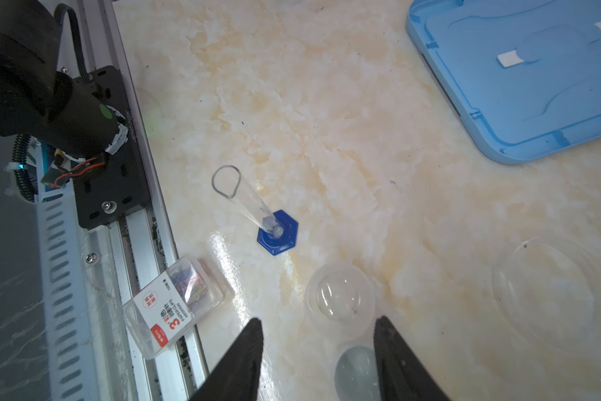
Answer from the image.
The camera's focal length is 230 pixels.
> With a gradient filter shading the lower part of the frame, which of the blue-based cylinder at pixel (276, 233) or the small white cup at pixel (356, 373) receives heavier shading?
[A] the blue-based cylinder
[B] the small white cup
B
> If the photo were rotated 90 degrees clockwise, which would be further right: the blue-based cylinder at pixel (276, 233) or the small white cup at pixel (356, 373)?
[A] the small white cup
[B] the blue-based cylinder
B
